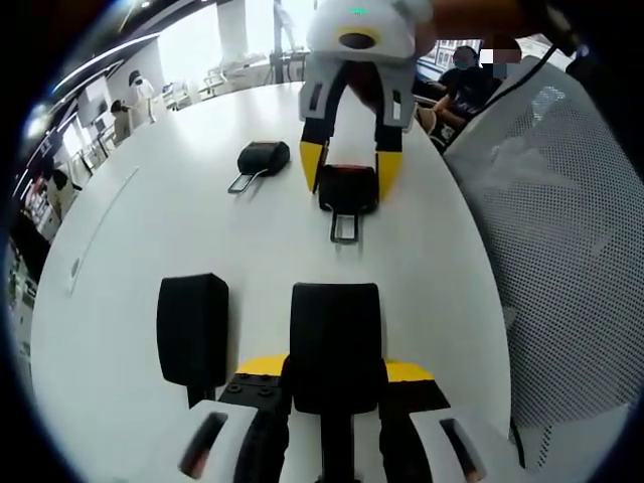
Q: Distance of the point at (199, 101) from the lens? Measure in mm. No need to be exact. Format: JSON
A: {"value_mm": 2464}
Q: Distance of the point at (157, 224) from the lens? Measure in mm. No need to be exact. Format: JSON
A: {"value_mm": 181}
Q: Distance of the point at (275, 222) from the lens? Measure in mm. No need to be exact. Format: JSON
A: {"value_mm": 177}
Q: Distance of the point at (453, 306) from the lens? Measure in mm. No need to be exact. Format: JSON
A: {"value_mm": 137}
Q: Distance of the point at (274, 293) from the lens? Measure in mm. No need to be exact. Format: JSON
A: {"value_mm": 142}
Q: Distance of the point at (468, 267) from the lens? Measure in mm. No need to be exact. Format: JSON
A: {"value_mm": 154}
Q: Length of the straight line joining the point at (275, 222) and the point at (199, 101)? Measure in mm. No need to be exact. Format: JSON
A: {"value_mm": 4222}
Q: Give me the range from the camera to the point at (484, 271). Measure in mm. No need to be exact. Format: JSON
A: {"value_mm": 152}
